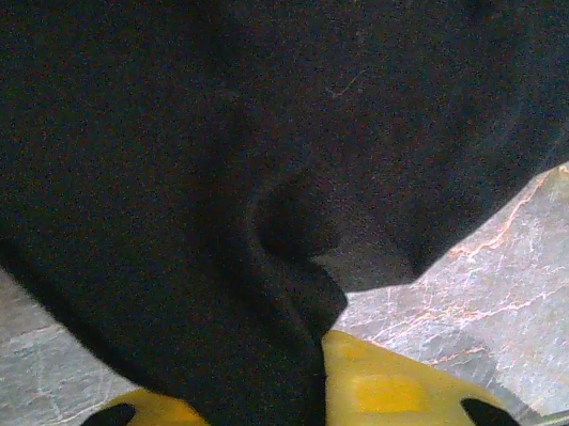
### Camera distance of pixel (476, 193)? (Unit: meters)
0.135 m

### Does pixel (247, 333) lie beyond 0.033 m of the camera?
yes

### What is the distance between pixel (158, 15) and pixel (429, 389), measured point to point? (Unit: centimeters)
7.8 cm

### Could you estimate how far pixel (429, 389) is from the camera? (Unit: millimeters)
68 mm

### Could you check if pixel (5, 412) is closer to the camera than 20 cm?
yes

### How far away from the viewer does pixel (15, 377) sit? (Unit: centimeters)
9.3 cm

